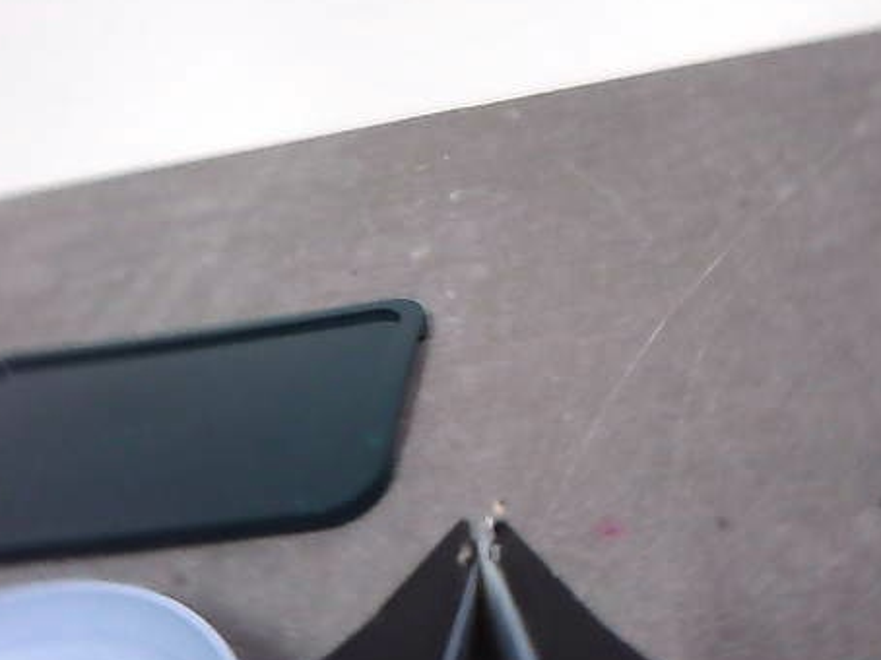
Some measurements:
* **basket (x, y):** basket not visible
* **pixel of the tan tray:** not in this picture
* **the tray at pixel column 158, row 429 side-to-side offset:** 15.0 cm left
